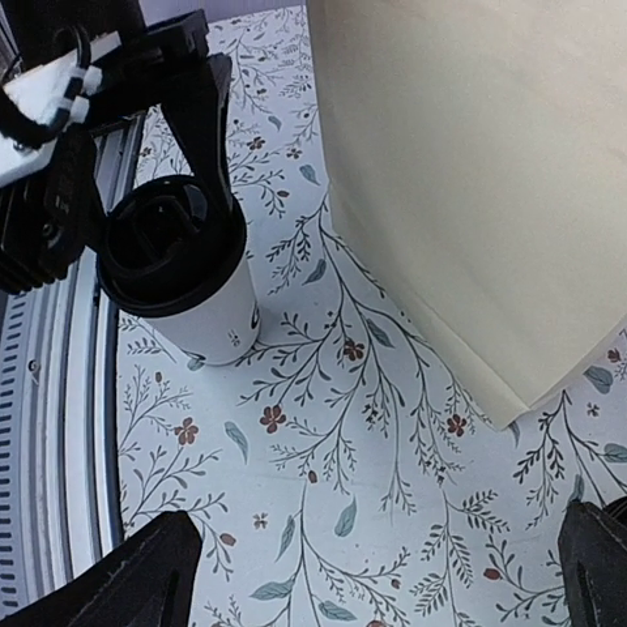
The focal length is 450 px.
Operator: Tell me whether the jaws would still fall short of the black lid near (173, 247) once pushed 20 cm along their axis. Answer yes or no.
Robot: No
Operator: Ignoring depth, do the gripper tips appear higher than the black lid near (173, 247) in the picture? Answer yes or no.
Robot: No
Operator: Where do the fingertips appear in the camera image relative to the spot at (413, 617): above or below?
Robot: Above
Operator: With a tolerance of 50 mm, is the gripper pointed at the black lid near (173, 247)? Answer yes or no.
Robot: No
